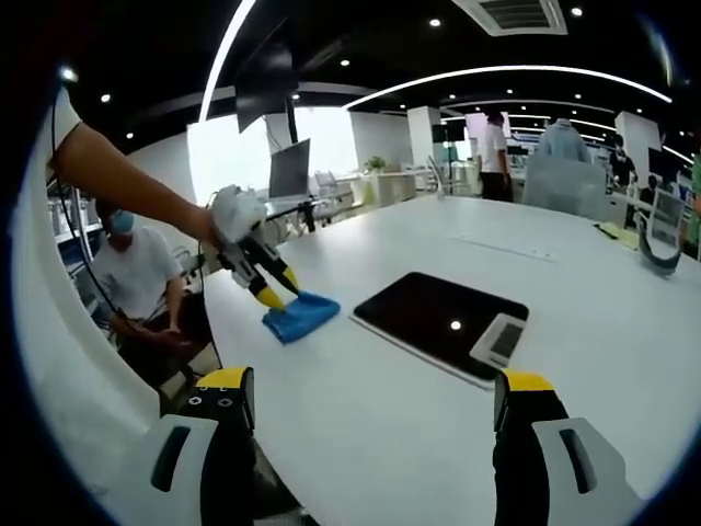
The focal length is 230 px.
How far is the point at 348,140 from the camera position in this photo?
16.194 ft

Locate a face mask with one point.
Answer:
[122,223]

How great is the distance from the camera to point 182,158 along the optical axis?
284.8 cm

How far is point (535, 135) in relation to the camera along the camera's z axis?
4015 mm

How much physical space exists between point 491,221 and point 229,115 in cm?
469.8

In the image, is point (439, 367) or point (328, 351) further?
point (328, 351)

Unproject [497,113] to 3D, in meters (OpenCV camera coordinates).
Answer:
(1.520, -1.722, 1.824)

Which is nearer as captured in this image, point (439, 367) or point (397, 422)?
point (397, 422)

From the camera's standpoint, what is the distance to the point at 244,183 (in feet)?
12.282

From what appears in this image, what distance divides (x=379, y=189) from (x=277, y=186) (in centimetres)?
349.6

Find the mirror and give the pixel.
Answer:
(438,323)

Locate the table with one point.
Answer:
(613,373)

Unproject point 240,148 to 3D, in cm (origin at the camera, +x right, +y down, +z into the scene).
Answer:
(-229.1, -223.8, 349.9)

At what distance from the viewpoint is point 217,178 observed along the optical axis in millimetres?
3390

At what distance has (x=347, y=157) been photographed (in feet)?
16.407

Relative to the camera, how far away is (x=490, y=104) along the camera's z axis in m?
4.331

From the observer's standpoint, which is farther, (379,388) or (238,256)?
(238,256)

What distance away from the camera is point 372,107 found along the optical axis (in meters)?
5.039

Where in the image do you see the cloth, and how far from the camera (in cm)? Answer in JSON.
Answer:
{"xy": [299, 316], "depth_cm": 34.1}

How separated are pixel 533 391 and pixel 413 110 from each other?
21.192ft

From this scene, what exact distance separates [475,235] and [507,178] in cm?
217.7
